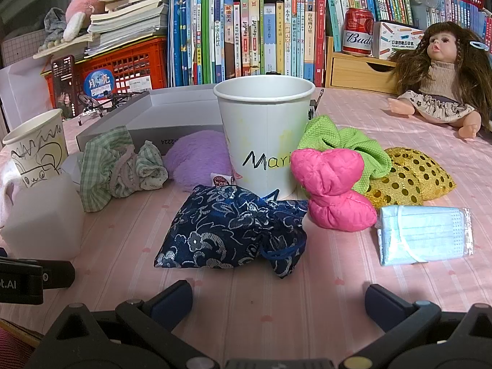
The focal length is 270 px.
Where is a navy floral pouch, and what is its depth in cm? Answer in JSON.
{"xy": [232, 233], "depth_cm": 15.0}
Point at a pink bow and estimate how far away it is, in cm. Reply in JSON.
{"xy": [334, 190], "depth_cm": 15.8}
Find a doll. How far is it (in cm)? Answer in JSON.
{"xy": [443, 74], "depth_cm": 38.1}
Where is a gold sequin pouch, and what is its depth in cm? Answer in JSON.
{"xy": [409, 179], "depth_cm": 19.2}
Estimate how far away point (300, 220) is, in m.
0.164
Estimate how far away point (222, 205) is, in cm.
16.3
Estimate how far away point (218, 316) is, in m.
0.139
